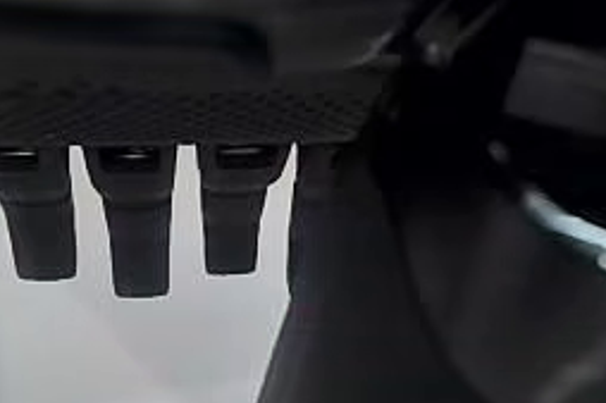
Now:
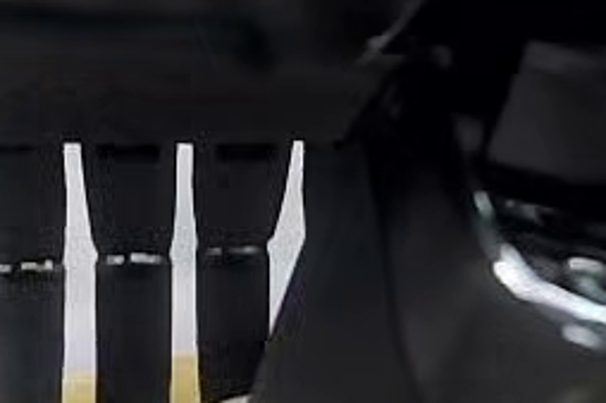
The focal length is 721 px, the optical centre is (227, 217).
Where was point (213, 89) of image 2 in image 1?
on the gripper
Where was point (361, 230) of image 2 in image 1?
on the gripper
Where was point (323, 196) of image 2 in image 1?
on the gripper
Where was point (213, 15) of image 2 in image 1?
on the gripper
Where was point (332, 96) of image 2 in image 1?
on the gripper
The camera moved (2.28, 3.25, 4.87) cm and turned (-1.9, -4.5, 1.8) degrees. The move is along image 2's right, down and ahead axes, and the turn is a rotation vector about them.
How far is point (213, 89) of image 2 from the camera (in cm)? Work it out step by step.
Match in image 1: it moves with the camera, so can't triangulate
Depth ≈ 6.9 cm
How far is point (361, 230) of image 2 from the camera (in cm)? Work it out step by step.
Match in image 1: it moves with the camera, so can't triangulate
Depth ≈ 6.3 cm
